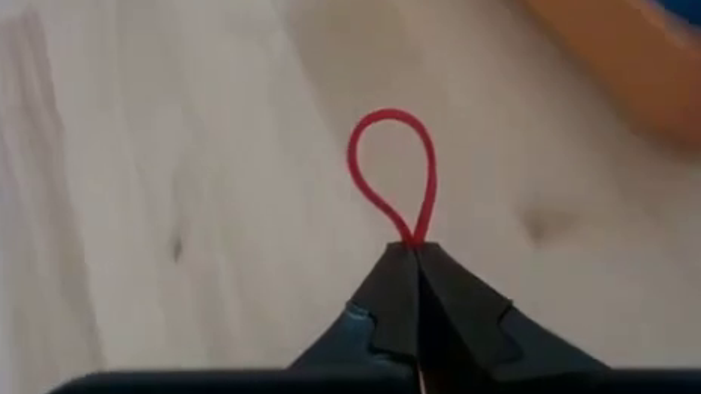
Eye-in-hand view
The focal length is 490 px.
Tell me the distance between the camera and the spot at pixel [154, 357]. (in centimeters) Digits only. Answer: 15.8
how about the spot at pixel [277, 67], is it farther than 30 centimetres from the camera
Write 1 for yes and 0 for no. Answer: 0
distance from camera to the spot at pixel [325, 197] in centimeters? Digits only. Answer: 17.6
